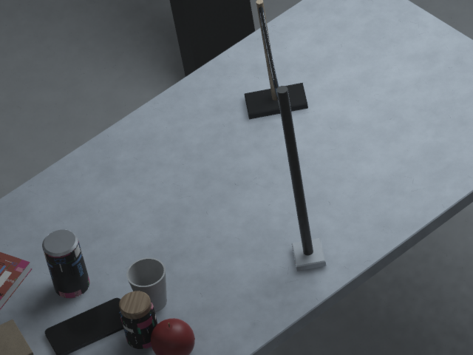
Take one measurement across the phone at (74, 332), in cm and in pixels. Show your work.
True size ≈ 13.6 cm
Opposite edges: (50, 344), (119, 313)
Size in the image = sqrt((119 - 50)^2 + (344 - 313)^2) = 76 px
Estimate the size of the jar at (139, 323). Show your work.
True size ≈ 10.7 cm
Opposite edges: (131, 291), (146, 348)
Size in the image = sqrt((146 - 131)^2 + (348 - 291)^2) = 59 px
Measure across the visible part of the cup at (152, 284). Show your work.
True size ≈ 6.5 cm
Opposite edges: (130, 285), (166, 284)
Size in the image = sqrt((166 - 130)^2 + (285 - 284)^2) = 36 px
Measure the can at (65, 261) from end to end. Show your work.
True size ≈ 13.2 cm
Opposite edges: (56, 231), (76, 297)
Size in the image = sqrt((76 - 56)^2 + (297 - 231)^2) = 69 px
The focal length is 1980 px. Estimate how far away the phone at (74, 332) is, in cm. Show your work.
Distance from the camera = focal length * true size / size in the image = 1980 * 13.6 / 76 = 354.3 cm
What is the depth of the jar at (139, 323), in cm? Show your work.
Distance from the camera = focal length * true size / size in the image = 1980 * 10.7 / 59 = 359.1 cm
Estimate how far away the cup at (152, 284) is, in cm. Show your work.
Distance from the camera = focal length * true size / size in the image = 1980 * 6.5 / 36 = 357.5 cm
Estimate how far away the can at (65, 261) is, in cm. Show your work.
Distance from the camera = focal length * true size / size in the image = 1980 * 13.2 / 69 = 378.8 cm
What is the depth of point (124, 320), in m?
3.475
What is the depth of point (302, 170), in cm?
378.9
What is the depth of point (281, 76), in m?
3.987
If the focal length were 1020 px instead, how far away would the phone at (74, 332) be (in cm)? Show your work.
Distance from the camera = focal length * true size / size in the image = 1020 * 13.6 / 76 = 182.5 cm
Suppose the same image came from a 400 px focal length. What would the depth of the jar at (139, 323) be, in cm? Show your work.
Distance from the camera = focal length * true size / size in the image = 400 * 10.7 / 59 = 72.5 cm
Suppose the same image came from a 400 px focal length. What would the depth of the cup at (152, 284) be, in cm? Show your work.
Distance from the camera = focal length * true size / size in the image = 400 * 6.5 / 36 = 72.2 cm
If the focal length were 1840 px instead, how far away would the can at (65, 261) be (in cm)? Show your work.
Distance from the camera = focal length * true size / size in the image = 1840 * 13.2 / 69 = 352.0 cm
